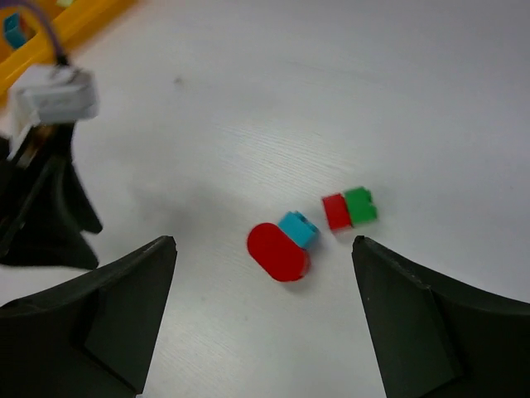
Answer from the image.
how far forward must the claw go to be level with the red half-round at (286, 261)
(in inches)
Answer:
3 in
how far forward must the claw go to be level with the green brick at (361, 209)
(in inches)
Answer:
4 in
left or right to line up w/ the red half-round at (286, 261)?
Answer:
right
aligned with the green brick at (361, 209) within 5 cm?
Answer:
no
